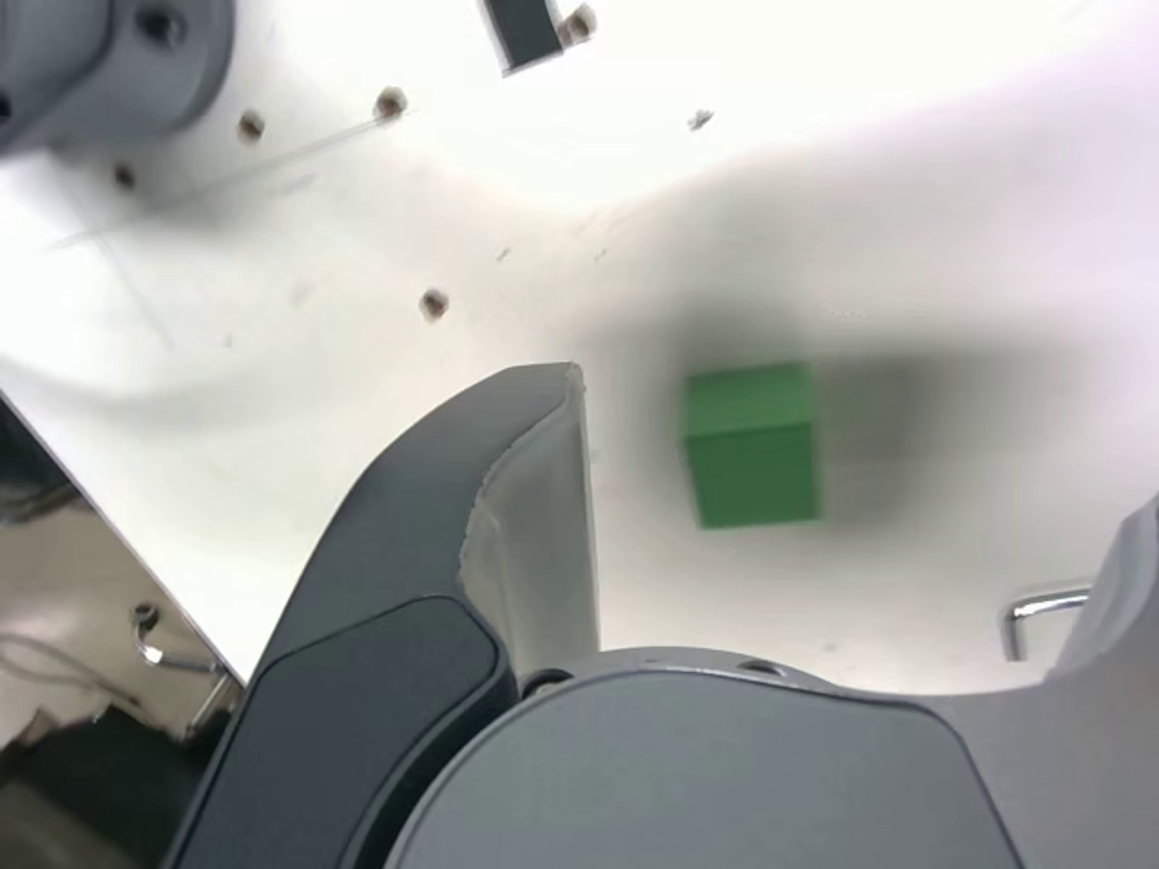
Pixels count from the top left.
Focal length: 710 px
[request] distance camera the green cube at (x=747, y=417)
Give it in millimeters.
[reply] About 224 mm.
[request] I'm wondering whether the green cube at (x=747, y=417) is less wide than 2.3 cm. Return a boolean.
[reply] False
